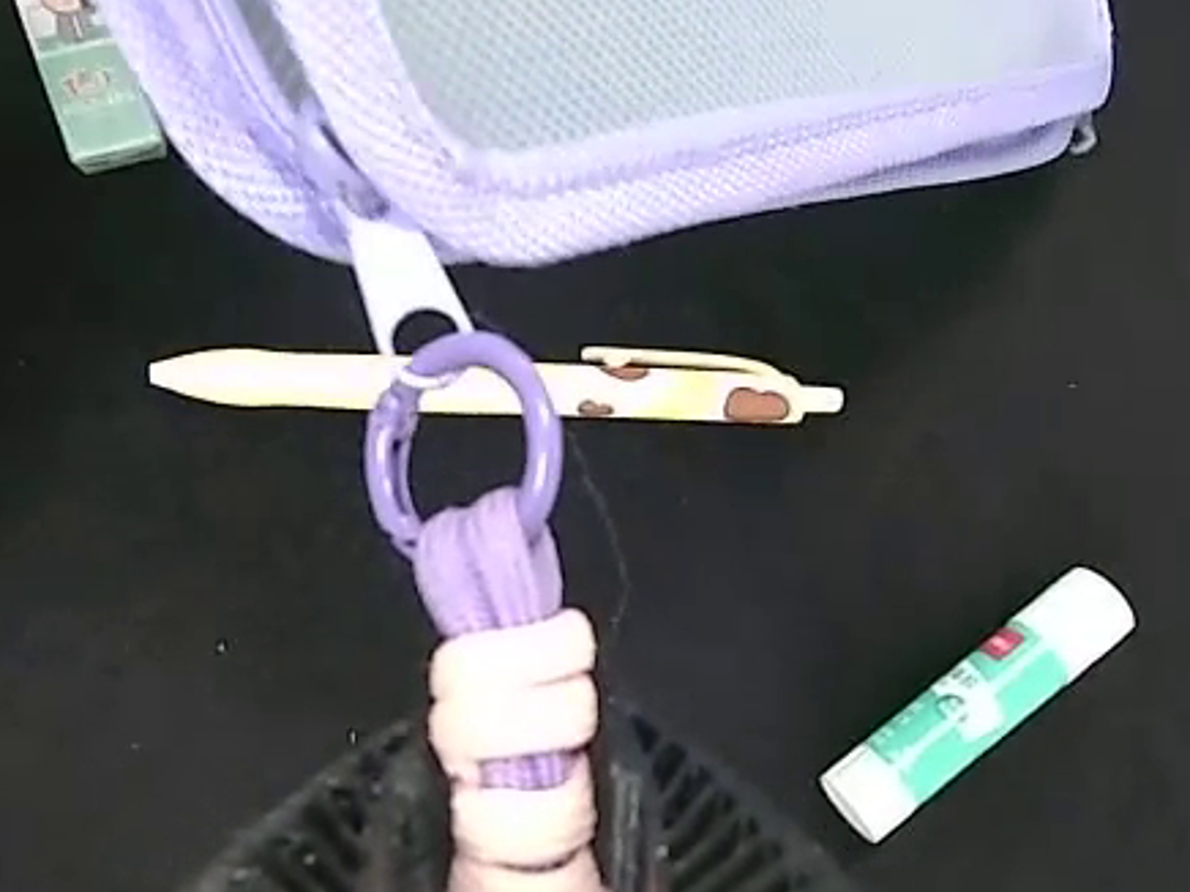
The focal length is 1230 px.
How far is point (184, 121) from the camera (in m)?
0.14
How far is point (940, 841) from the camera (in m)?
0.31
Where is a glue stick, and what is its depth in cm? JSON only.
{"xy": [981, 699], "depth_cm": 30.0}
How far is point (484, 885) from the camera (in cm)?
11.9
